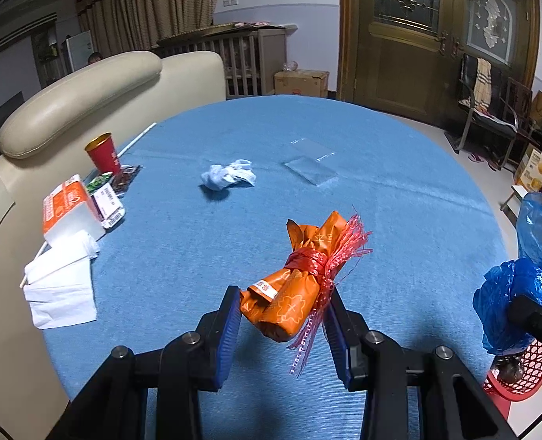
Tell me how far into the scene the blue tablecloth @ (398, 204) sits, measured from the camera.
12.1 inches, roughly.
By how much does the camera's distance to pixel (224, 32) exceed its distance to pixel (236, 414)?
Pixel (224, 32) is farther by 54.0 inches.
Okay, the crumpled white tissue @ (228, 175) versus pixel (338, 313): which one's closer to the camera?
Pretty sure it's pixel (338, 313).
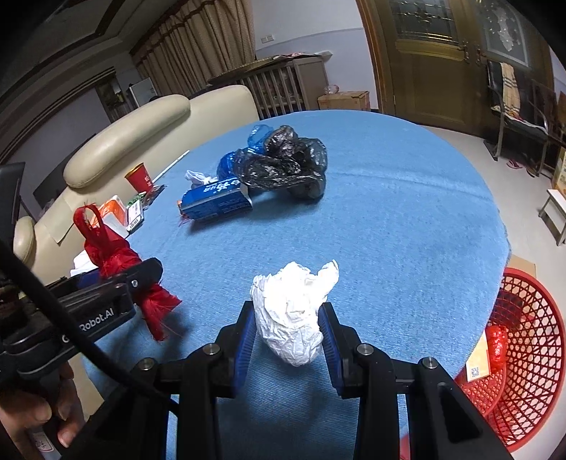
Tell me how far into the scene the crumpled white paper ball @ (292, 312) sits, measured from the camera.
3.9 inches, roughly.
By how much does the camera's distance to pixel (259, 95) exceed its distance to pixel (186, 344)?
Pixel (259, 95) is farther by 70.3 inches.
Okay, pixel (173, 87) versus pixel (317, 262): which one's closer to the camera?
Pretty sure it's pixel (317, 262).
